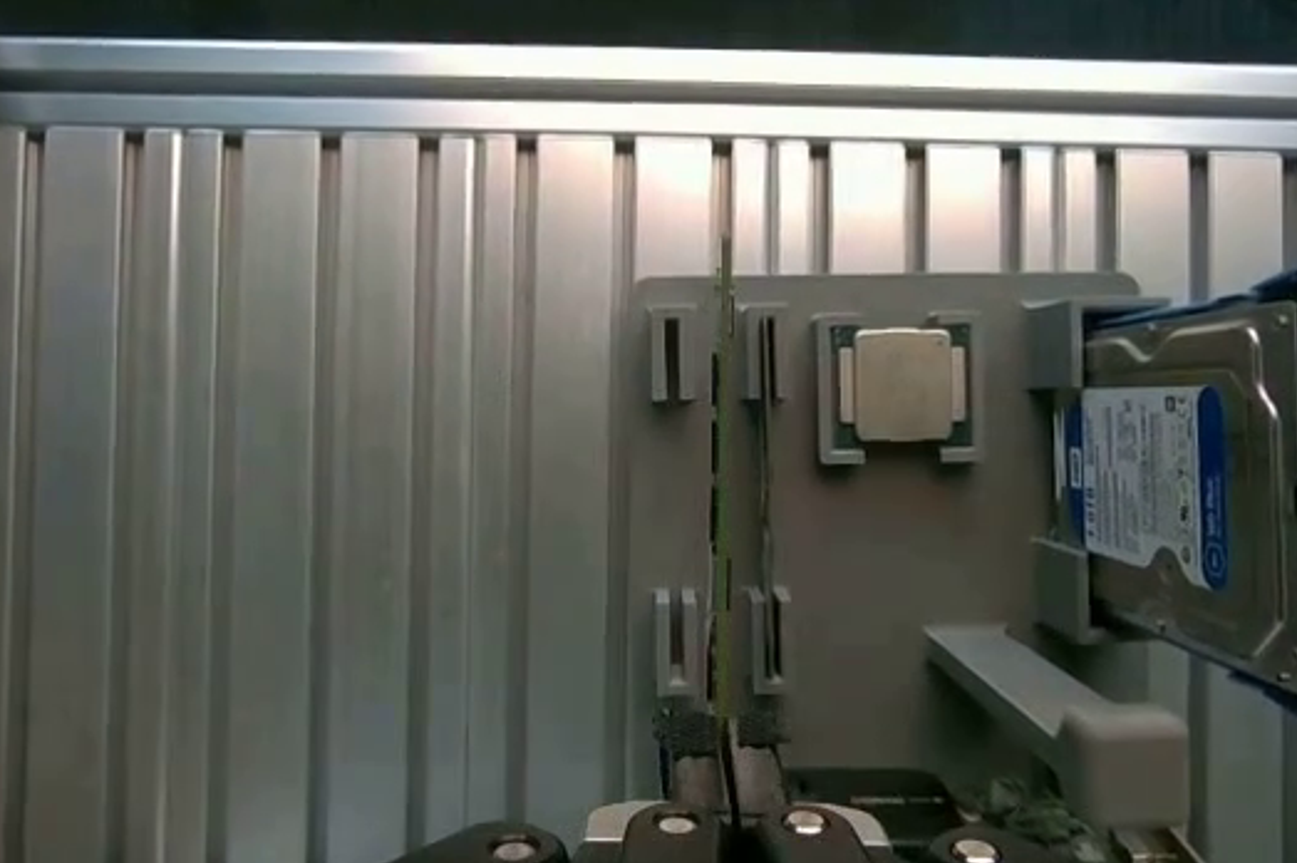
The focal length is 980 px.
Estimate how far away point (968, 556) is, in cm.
39.1
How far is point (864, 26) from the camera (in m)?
1.266
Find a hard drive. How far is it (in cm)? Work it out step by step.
Position in the image: (1221, 502)
Edges: (1216, 309), (1226, 666)
Span in pixels = √((1226 − 1216)² + (666 − 309)²) = 357 px
True span ≈ 10.2 cm
Distance from the camera = focal length × true span / span in pixels = 980 × 10.2 / 357 = 28.0 cm
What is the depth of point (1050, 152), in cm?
40.4
